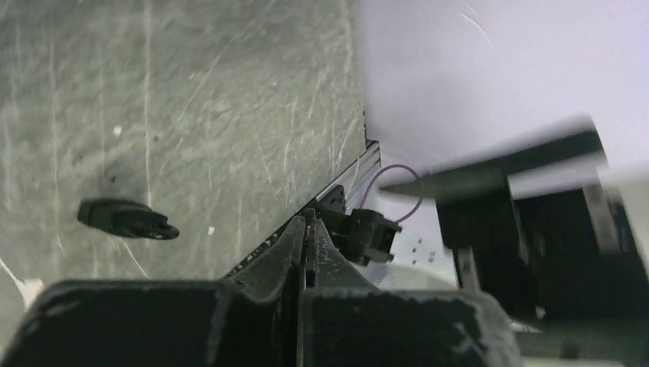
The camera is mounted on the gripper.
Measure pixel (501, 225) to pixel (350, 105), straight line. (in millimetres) 489
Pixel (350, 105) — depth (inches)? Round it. 26
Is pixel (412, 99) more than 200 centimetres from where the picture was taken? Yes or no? No.
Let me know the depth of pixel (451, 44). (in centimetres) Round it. 61
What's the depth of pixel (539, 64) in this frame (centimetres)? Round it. 55
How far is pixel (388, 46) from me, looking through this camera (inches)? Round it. 26
